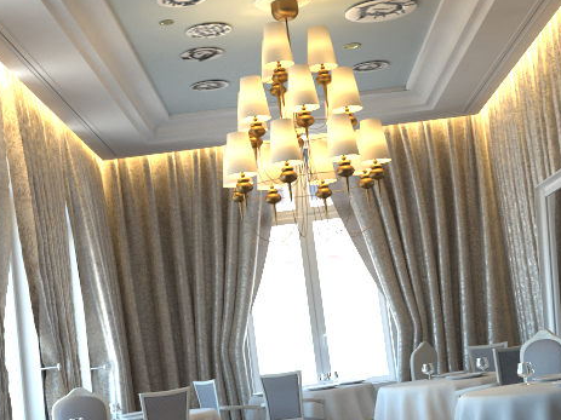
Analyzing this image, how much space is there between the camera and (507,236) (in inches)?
534

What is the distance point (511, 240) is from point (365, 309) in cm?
754

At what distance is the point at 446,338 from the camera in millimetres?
13609

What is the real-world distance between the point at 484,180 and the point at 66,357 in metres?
6.16

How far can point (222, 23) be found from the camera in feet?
32.0

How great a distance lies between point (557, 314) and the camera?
10278 millimetres

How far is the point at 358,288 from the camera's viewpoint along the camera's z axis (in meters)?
20.6

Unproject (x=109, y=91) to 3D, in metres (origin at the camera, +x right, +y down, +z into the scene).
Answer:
(-1.70, -1.18, 10.71)

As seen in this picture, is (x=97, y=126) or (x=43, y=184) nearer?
(x=43, y=184)

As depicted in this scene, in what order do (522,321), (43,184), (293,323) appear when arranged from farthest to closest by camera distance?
(293,323) > (522,321) > (43,184)

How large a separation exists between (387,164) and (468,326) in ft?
7.79

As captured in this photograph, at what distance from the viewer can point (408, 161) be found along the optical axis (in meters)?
14.0

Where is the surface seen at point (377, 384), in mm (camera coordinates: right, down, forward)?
(1250, 2249, 13841)

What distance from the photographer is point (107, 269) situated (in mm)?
12917

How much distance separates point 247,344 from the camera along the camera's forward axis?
13.9 metres

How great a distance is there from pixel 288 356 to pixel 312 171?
11.4 m

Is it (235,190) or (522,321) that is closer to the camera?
(235,190)

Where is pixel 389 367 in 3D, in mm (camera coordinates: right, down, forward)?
(1430, 2064, 14067)

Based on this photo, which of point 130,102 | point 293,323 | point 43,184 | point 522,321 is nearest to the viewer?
point 43,184

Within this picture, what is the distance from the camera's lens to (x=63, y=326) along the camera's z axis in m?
10.4

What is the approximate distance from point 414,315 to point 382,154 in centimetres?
519

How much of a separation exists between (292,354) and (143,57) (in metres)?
11.0

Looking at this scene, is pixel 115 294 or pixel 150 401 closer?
pixel 150 401
